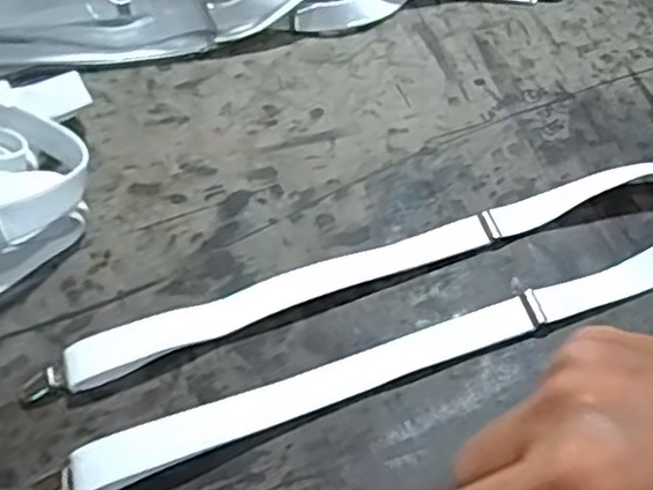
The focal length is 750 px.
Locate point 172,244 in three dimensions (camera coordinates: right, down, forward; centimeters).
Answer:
(-10.5, -0.3, 56.6)

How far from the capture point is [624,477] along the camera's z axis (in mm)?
188

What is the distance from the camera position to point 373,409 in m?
0.475

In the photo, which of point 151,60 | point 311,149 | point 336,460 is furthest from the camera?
point 151,60

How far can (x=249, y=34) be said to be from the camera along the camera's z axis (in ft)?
2.169

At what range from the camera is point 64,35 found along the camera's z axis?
67.2 cm

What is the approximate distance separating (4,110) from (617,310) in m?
0.438

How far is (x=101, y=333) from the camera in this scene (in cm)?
52.1

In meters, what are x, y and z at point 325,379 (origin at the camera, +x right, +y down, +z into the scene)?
(0.002, 0.083, 0.488)

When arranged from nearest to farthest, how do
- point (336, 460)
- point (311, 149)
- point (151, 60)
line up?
point (336, 460) < point (311, 149) < point (151, 60)

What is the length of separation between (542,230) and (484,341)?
10.0 cm

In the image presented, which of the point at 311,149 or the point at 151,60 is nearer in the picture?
the point at 311,149

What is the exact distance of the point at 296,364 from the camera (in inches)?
19.63

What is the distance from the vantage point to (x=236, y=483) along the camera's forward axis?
1.516 feet

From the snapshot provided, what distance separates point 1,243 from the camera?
525 mm

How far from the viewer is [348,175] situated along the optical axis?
0.582 m

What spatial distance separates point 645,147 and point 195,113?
1.201 feet

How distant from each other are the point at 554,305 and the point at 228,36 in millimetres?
367

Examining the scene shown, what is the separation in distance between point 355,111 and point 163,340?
0.233m

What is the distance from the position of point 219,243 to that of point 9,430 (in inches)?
6.49

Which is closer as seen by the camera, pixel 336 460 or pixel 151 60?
pixel 336 460

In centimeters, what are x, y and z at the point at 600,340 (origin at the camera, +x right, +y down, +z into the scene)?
(8.7, 3.0, 22.9)
